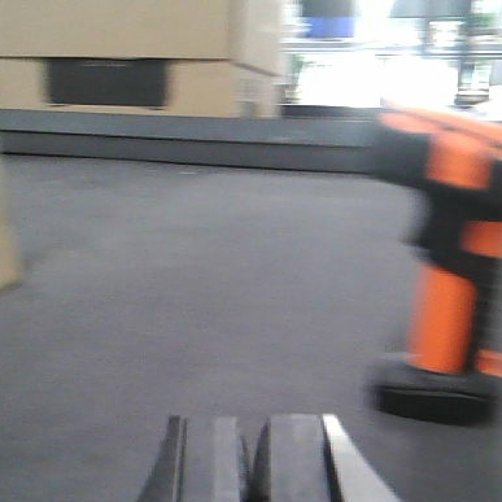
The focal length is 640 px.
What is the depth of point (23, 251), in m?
0.690
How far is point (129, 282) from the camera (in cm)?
58.3
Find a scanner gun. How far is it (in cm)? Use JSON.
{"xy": [462, 266], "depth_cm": 33.9}
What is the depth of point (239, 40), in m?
1.170
